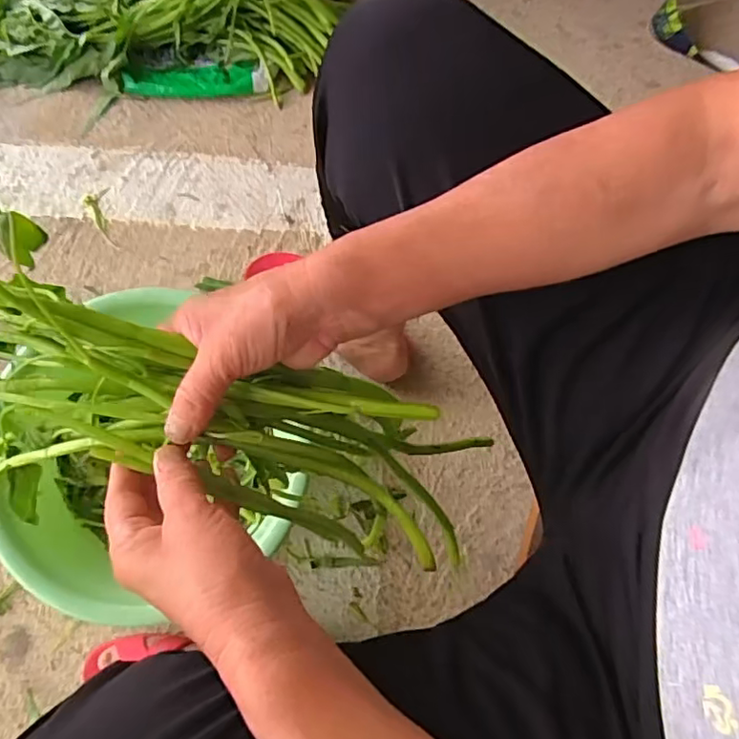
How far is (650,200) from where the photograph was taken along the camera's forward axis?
12.28 inches

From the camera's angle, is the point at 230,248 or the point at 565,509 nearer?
the point at 565,509

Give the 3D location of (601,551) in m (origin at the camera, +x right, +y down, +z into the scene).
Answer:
(0.123, 0.098, 0.339)

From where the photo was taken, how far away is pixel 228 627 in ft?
0.843

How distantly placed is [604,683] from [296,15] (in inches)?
34.50

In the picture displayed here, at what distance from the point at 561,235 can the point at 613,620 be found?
0.195 meters

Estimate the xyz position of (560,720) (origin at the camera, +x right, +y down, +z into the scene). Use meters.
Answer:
(0.091, 0.169, 0.303)

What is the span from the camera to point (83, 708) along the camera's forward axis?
0.287 meters

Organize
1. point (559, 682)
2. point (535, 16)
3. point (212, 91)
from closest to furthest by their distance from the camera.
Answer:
1. point (559, 682)
2. point (212, 91)
3. point (535, 16)

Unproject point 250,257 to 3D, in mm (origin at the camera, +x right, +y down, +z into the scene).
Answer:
(-164, -153, 804)

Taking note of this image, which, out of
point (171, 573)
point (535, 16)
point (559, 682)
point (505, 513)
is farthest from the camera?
point (535, 16)

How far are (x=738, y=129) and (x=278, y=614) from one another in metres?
0.304

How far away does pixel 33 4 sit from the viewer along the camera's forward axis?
803 millimetres

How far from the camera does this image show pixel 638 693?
0.295m

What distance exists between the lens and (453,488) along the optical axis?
74.9cm

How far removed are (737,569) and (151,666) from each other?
283mm

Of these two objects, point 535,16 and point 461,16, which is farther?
point 535,16

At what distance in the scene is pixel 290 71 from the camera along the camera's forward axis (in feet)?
2.896

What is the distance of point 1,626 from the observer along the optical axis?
65.1 centimetres

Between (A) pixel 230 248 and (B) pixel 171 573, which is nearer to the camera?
(B) pixel 171 573

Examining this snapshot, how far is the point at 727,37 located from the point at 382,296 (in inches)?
38.43

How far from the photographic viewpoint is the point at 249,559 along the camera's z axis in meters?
0.280

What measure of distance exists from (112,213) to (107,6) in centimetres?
30.6
